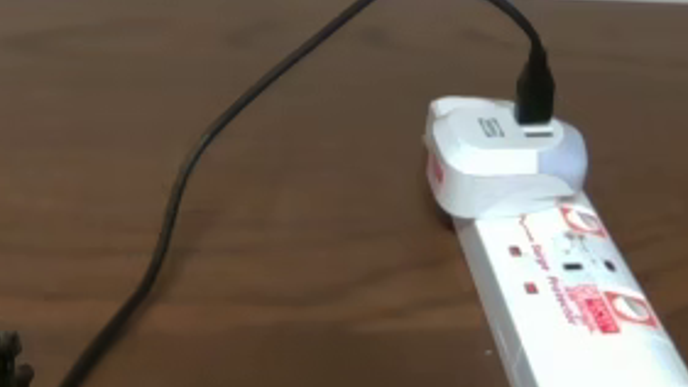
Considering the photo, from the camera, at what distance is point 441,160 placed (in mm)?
351

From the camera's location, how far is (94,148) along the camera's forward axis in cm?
42.4

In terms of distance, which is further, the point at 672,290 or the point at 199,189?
the point at 199,189

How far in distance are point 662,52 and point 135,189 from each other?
1.285ft

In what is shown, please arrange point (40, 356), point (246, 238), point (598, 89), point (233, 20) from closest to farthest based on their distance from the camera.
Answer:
point (40, 356)
point (246, 238)
point (598, 89)
point (233, 20)

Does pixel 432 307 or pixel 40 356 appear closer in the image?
pixel 40 356

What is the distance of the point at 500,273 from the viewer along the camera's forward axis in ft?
1.07

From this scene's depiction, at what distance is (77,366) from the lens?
0.31m

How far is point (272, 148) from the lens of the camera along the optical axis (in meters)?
0.43

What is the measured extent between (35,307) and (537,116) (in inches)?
8.92

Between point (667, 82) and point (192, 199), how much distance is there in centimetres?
33.2

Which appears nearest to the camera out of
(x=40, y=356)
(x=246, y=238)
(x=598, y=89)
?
(x=40, y=356)

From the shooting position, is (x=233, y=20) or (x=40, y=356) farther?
(x=233, y=20)

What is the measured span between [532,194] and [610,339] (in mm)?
76

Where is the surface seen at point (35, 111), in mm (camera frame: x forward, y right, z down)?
(448, -171, -47)

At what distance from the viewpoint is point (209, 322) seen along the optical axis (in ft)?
1.09

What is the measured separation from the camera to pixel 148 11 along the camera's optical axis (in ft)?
1.84

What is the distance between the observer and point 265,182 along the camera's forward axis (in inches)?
16.10

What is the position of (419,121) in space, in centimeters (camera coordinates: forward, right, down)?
(46.6, 4.5, -4.3)

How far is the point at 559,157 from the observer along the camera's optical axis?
347mm

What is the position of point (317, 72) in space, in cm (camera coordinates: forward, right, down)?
(50.7, -1.7, -7.8)

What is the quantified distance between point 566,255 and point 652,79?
254 mm

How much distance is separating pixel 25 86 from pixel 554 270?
0.32m
